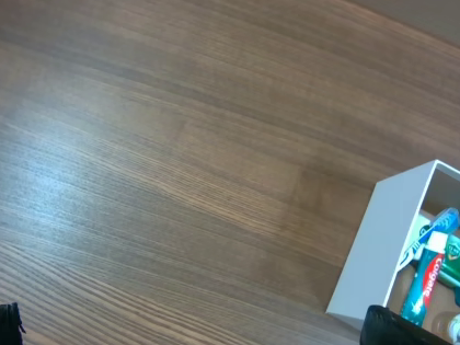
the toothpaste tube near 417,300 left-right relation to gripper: Right.
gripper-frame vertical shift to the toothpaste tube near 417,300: 0.214m down.
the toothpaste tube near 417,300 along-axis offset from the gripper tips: 0.242m.
